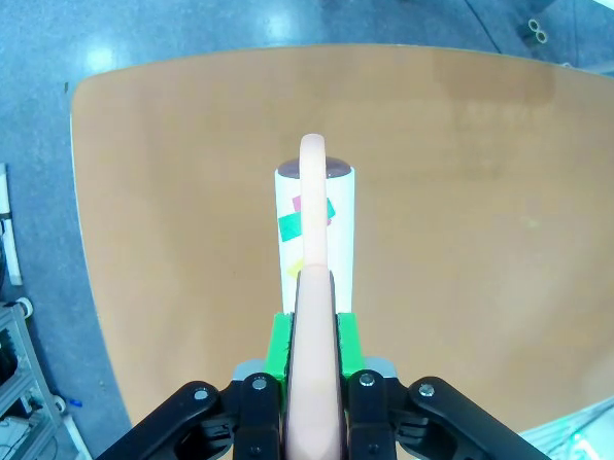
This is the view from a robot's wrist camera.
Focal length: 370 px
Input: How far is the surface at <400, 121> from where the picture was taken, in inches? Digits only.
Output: 15.9
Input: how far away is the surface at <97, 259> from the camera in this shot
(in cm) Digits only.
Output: 41.4
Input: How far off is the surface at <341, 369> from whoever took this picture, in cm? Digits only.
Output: 11.7
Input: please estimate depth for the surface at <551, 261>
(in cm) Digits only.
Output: 44.9
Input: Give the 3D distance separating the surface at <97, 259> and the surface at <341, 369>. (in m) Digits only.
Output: 0.403
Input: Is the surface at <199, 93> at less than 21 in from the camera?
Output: yes
